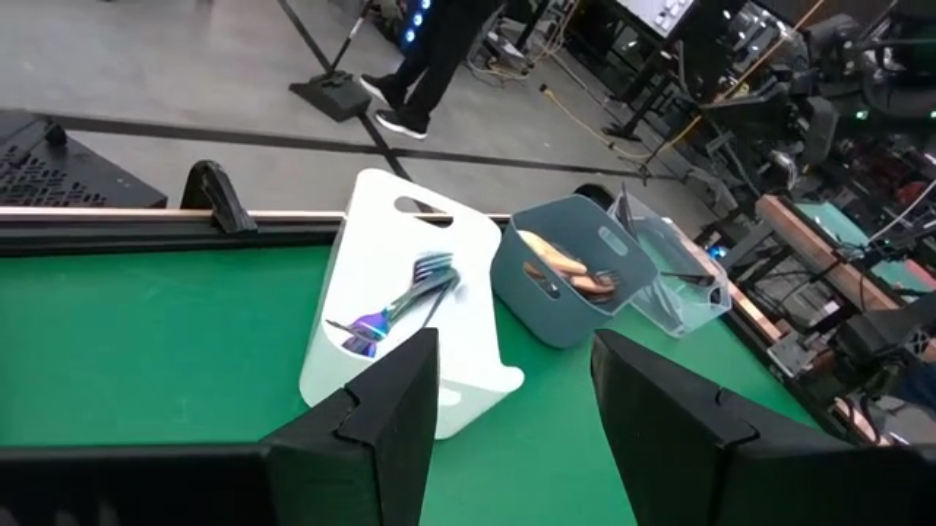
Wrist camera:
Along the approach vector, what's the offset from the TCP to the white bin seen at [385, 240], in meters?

0.301 meters

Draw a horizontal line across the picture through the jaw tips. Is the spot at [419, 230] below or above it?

above

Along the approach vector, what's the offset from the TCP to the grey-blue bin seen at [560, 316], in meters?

0.314 meters

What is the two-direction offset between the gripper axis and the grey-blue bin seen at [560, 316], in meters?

0.073 meters right; 0.143 meters down

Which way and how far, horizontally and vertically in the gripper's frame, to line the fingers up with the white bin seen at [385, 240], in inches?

3.5 inches left; 2.5 inches down

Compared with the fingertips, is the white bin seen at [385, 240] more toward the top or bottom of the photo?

top

